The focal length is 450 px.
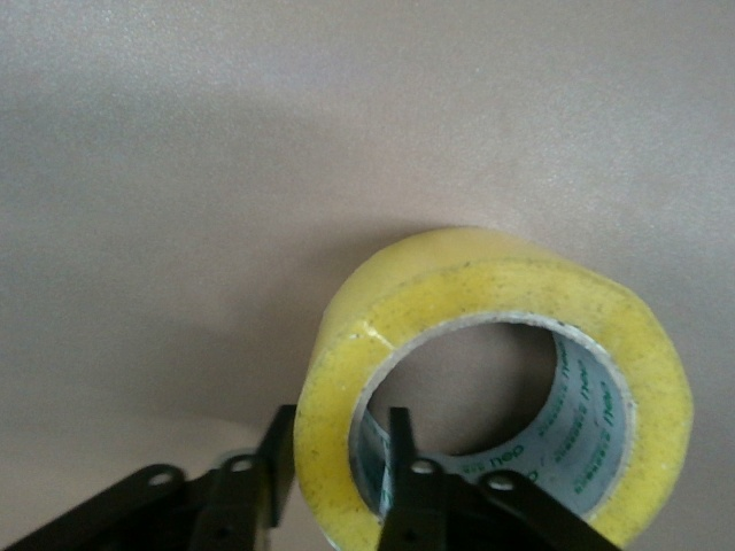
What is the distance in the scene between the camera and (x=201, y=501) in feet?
0.356

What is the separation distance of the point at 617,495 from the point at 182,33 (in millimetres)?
193

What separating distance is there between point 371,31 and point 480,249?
7.7 cm

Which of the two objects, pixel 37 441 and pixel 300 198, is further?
pixel 37 441

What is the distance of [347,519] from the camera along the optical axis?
0.418 feet

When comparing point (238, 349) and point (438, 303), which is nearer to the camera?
point (438, 303)

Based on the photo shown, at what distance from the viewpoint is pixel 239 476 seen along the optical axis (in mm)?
111

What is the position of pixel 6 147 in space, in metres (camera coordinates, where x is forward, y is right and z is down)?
(0.145, -0.120, -0.044)

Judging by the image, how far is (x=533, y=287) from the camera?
0.364 ft

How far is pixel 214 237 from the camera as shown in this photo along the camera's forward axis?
153 millimetres

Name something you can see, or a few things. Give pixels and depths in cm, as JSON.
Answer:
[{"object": "tape", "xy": [504, 302], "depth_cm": 11.2}]

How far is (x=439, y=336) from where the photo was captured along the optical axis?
0.536ft

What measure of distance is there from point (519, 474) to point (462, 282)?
5.0 centimetres

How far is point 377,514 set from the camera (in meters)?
0.128

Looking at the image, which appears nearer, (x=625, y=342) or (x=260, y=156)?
(x=625, y=342)

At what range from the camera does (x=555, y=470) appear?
0.151 metres

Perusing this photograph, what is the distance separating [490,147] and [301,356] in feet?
0.325

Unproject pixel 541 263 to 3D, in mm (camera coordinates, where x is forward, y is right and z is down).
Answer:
(110, 42, -4)
